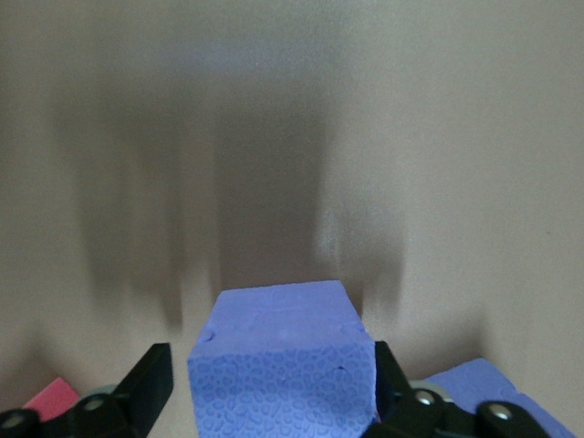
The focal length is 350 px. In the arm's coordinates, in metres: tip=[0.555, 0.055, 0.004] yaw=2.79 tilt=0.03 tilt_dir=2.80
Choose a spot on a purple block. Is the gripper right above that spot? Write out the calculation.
Purple block: pixel (283, 356)
Going straight down, the gripper lands at: (270, 349)
Error right in the picture ≈ 0.007 m
Error up in the picture ≈ 0.023 m
Picture right, in the arm's axes = (cos(yaw), sin(yaw)) = (cos(2.79), sin(2.79)) = (-0.939, 0.344)
Picture up, in the arm's axes = (-sin(yaw), cos(yaw)) = (-0.344, -0.939)
Move = error right · picture right + error up · picture up = 0.007 · (-0.939, 0.344) + 0.023 · (-0.344, -0.939) = (-0.014, -0.019) m
Goal = tip + move = (0.555, 0.055) + (-0.014, -0.019) = (0.541, 0.036) m
Distance to move = √((-0.014)² + (-0.019)²) = 0.024 m
Lined up (within 0.02 m)? 0.024 ≥ 0.02, so no
